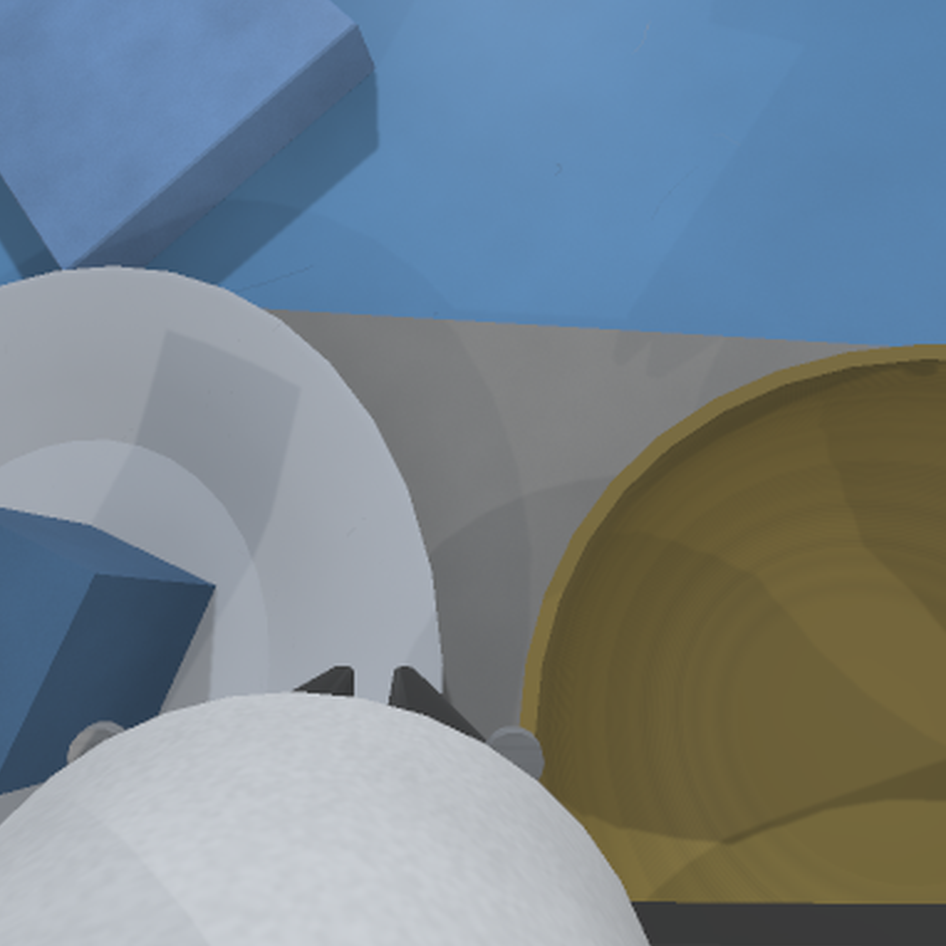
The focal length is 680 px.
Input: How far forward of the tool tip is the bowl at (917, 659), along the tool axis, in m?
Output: Approx. 0.025 m.
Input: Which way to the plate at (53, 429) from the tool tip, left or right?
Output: Easy: left.
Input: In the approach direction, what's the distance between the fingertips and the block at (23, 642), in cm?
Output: It's 2.4 cm.
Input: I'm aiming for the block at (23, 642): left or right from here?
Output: I'm going with left.
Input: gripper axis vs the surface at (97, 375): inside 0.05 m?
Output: no
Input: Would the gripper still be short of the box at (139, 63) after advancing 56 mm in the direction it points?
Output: yes
